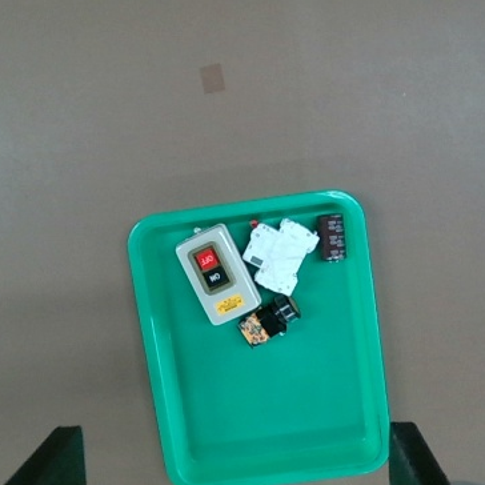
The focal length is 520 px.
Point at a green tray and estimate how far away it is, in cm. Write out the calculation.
Position in the image: (289, 409)
Endpoints: (242, 203), (279, 484)
Size in pixels = sqrt((279 - 242)^2 + (484 - 203)^2) = 283 px
Real size: about 32.8 cm
Distance from the camera = focal length * real size / size in pixels = 520 * 32.8 / 283 = 60.3 cm
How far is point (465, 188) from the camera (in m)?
0.583
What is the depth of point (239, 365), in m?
0.609
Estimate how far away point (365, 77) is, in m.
0.569
